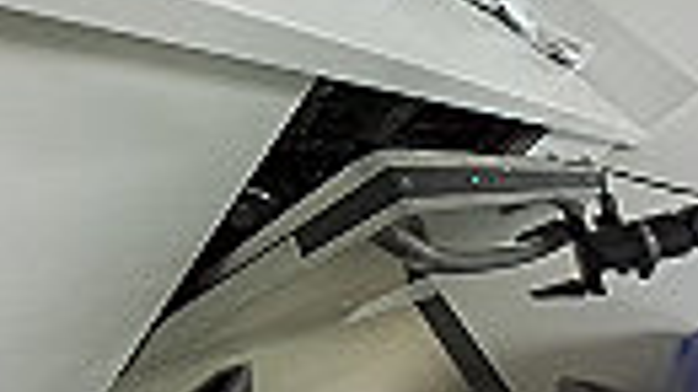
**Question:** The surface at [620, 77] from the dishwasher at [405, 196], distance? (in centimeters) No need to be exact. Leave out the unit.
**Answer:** 113

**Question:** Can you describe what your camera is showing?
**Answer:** A blurry, tilted view shows pale surfaces around a dark opening, with a partly open appliance door that has a curved metallic handle and a black gripper-like mechanism beside it.

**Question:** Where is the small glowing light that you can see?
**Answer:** It is on the dark strip along the edge of the tilted pale panel.

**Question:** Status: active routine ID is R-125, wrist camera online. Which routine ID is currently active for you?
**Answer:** The active routine ID is R-125.

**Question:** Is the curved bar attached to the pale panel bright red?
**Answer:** No, the curved bar is a greyish metallic colour, not bright red.

